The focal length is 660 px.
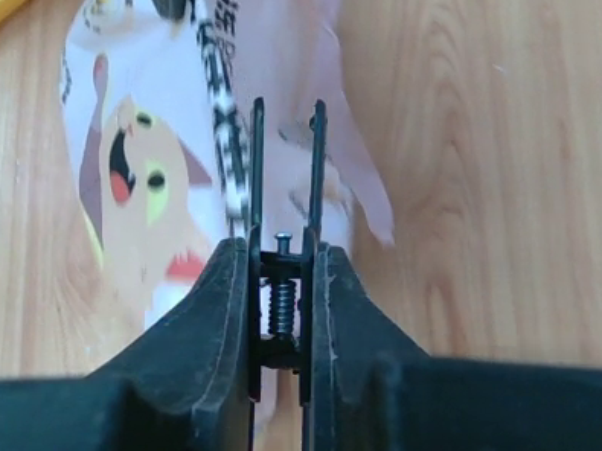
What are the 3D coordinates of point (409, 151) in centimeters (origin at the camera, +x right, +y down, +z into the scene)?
(6.4, -4.4, 38.9)

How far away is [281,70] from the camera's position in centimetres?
28.1

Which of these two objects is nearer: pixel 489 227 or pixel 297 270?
pixel 297 270

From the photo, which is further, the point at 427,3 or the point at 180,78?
the point at 427,3

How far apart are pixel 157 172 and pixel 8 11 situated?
7.93 inches

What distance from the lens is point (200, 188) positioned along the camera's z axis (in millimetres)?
238

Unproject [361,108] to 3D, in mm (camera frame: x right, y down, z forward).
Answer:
(36, -70, 391)

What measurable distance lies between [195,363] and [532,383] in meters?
0.056

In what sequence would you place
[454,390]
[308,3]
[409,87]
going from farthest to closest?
[409,87]
[308,3]
[454,390]

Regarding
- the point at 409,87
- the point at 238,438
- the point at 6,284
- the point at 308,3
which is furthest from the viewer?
the point at 409,87

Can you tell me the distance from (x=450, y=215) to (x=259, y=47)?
0.169 meters

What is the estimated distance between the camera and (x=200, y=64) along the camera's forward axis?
23.1 cm

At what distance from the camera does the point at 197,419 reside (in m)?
0.062

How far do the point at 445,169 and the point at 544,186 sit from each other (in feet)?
0.195

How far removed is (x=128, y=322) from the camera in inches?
14.38

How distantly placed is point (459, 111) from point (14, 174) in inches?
10.50

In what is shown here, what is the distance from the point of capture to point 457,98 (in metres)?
0.395

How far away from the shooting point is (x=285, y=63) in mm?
283

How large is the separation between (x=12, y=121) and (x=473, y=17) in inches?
11.33

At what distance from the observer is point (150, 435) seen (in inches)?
1.72

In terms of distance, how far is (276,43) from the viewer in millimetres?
279

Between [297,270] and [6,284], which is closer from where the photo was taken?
[297,270]

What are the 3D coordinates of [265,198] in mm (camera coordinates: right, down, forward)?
(-13, -10, 237)
